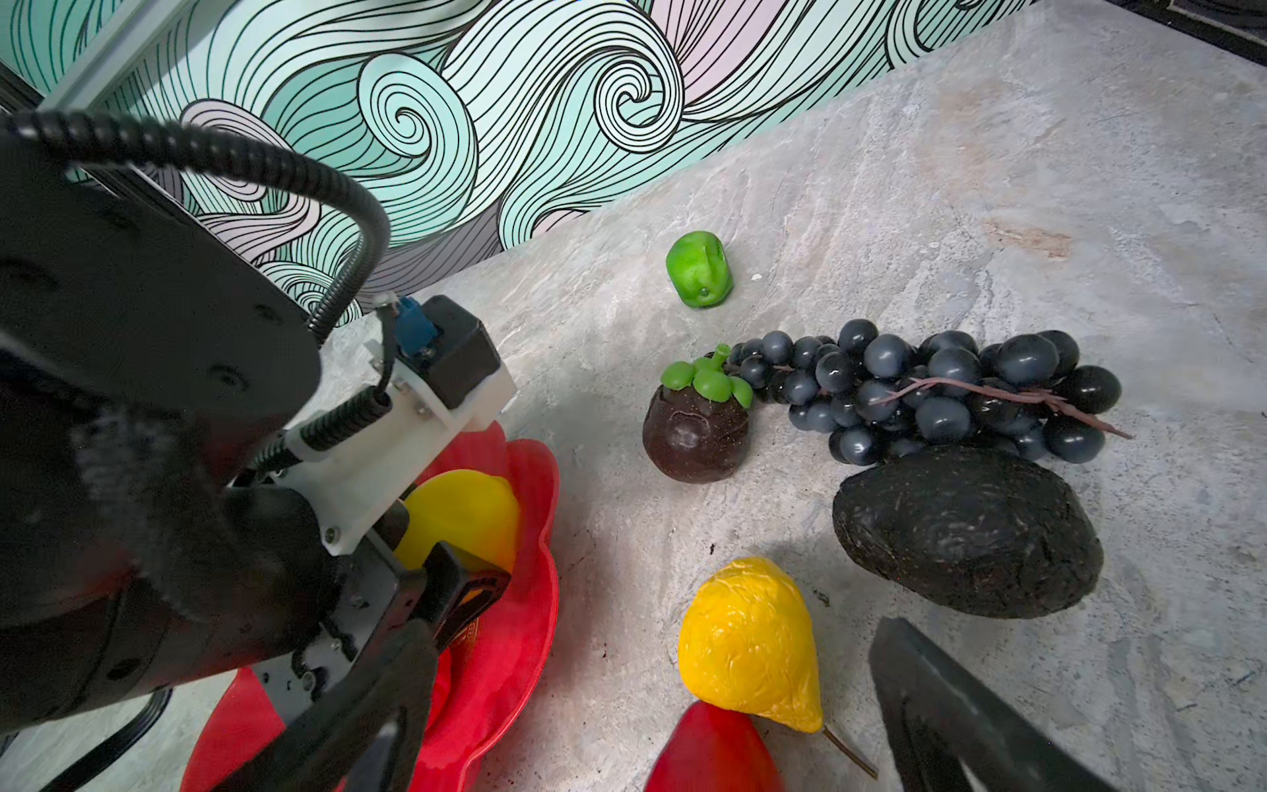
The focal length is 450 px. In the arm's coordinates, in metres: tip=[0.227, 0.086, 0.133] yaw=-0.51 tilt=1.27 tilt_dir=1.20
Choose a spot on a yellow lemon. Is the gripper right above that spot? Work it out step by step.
Yellow lemon: pixel (746, 645)
Where the gripper would land: (779, 740)
Offset right in the picture ~ 0.003 m
Offset up in the picture ~ 0.020 m
Picture right, in the arm's axes = (cos(yaw), sin(yaw)) = (cos(-0.51), sin(-0.51)) = (0.873, -0.488)
Picture up, in the arm's axes = (-sin(yaw), cos(yaw)) = (0.488, 0.873)
Move = offset right * picture right + offset up * picture up = 0.003 * (0.873, -0.488) + 0.020 * (0.488, 0.873) = (0.012, 0.016) m
New position = tip + move = (0.227, 0.086) + (0.012, 0.016) = (0.239, 0.102) m
Length of the move = sqrt(0.012**2 + 0.016**2) = 0.02000 m
Lined up (within 0.02 m)? 0.02000 >= 0.02, so no
